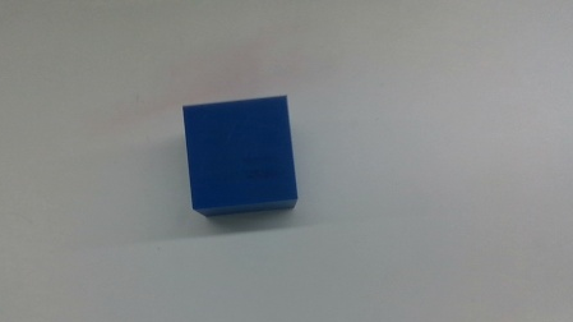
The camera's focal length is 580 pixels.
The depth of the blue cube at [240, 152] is 265 mm.
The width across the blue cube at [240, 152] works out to 47 mm.
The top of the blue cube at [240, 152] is 49 mm above the work surface.
